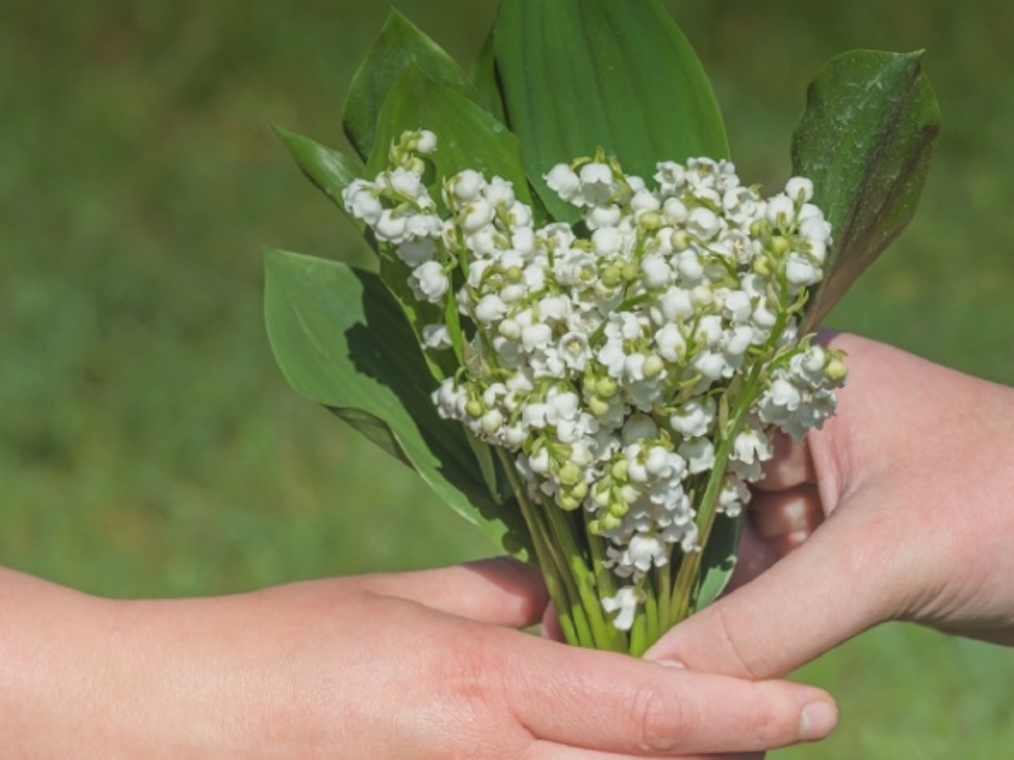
The segment joining the flower cluster located at (617, 334) and the green leaf located at (379, 380) has a length of 82 mm.
As far as I can tell, the green leaf located at (379, 380) is 575 mm from the camera.
The direct distance between point (499, 308) and point (663, 71) works out to 81 mm.
